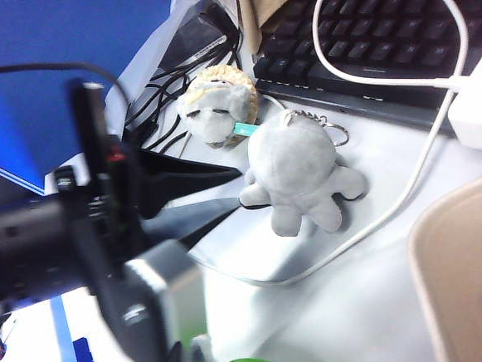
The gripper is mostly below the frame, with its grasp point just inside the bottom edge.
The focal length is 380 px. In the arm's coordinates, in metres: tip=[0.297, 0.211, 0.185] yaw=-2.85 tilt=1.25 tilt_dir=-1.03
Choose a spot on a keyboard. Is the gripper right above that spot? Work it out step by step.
Keyboard: pixel (370, 37)
Going straight down, the gripper lands: below the picture
Gap right in the picture ≈ 0.056 m
Gap up in the picture ≈ 0.229 m
Picture right, in the arm's axes = (cos(yaw), sin(yaw)) = (cos(-2.85), sin(-2.85)) = (-0.958, -0.287)
Picture up, in the arm's axes = (-sin(yaw), cos(yaw)) = (0.287, -0.958)
Move = gap right · picture right + gap up · picture up = 0.056 · (-0.958, -0.287) + 0.229 · (0.287, -0.958) = (0.012, -0.235) m
New position = tip + move = (0.297, 0.211) + (0.012, -0.235) = (0.309, -0.024) m
Distance to move = √(0.012² + (-0.235)²) = 0.235 m
Lined up (within 0.02 m)? 0.235 ≥ 0.02, so no
